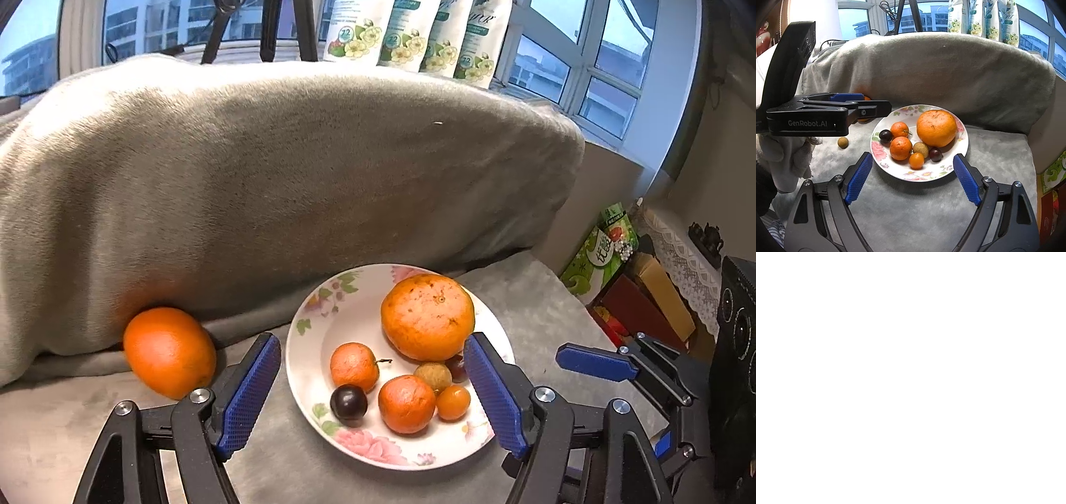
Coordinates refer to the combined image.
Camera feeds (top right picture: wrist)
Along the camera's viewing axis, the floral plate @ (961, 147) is 18.7 centimetres out.
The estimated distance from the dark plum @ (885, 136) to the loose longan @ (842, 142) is 11.0 centimetres.
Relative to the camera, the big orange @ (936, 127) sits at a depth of 18.4 centimetres.
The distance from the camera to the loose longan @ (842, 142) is 23.2 centimetres.
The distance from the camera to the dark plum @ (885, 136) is 21.0 centimetres.
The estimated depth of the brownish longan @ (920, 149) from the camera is 19.2 centimetres.
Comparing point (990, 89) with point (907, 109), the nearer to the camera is point (990, 89).
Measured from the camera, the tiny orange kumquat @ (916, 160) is 17.4 centimetres away.
